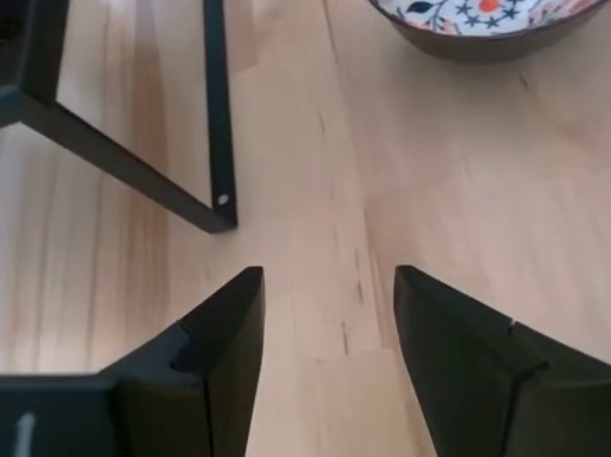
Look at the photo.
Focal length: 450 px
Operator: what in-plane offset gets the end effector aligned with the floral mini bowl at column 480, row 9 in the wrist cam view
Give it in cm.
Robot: right 8.5 / up 7.5
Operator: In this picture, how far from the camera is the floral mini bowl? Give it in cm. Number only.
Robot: 22.7
